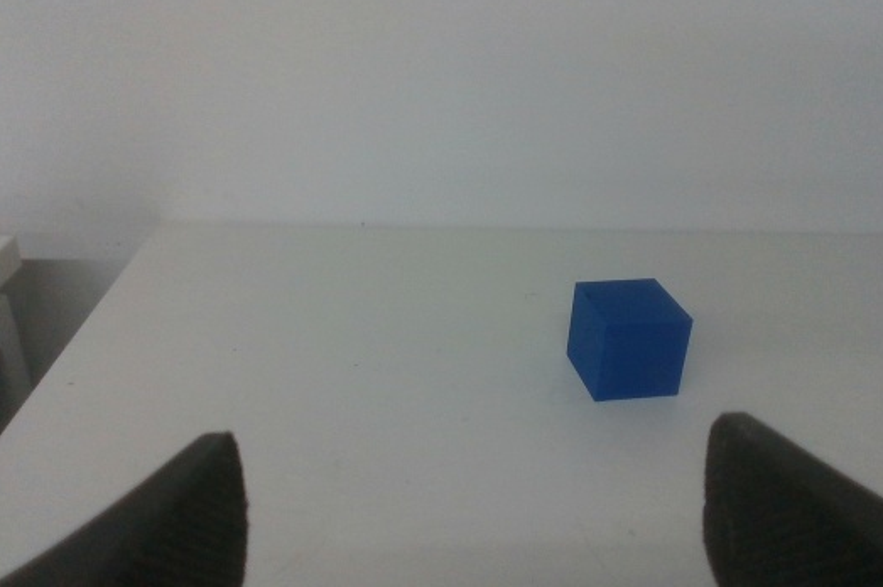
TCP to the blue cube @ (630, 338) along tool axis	283 millimeters
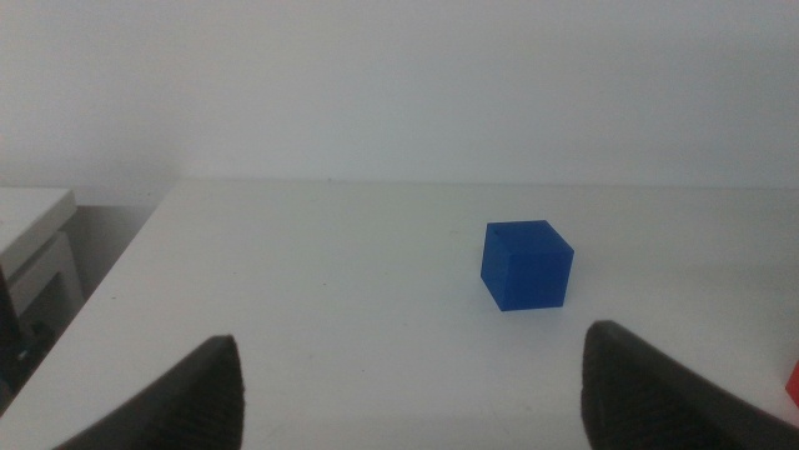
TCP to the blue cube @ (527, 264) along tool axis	283 millimeters
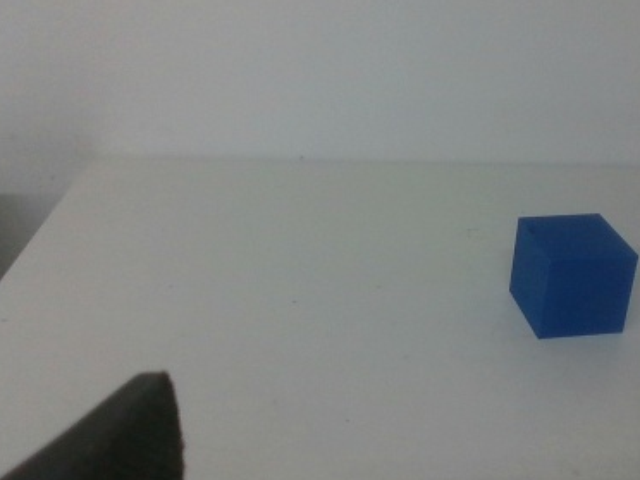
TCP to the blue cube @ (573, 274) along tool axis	284 millimeters
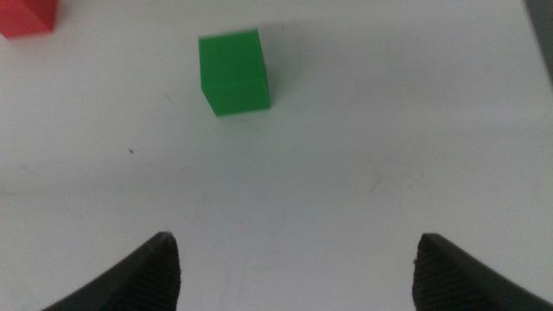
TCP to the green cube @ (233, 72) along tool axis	222 millimeters
